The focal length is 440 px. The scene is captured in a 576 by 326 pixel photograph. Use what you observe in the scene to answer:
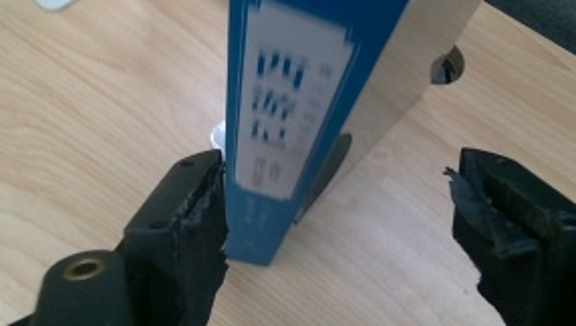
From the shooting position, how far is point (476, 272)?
0.872 feet

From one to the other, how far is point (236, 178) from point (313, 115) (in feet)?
0.16

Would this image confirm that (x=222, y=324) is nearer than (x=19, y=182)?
Yes

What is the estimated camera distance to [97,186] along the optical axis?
27.3 cm

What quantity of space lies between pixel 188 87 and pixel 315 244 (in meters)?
0.14

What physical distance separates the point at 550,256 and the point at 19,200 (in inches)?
11.15

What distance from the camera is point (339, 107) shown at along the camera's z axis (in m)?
0.11

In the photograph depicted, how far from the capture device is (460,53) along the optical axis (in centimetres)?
33.7

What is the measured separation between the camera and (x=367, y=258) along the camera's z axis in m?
0.27

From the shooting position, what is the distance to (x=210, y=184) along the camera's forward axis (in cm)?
9.0

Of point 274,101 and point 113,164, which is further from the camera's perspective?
point 113,164

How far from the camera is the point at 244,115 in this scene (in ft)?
0.35

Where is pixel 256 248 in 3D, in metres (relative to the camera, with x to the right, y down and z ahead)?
(-0.016, 0.043, 0.224)

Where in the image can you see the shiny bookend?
(425, 37)

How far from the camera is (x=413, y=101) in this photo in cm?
30.1

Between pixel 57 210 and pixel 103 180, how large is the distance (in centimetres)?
3.1

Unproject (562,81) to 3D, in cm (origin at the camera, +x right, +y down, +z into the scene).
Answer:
(21.6, -6.4, 33.2)
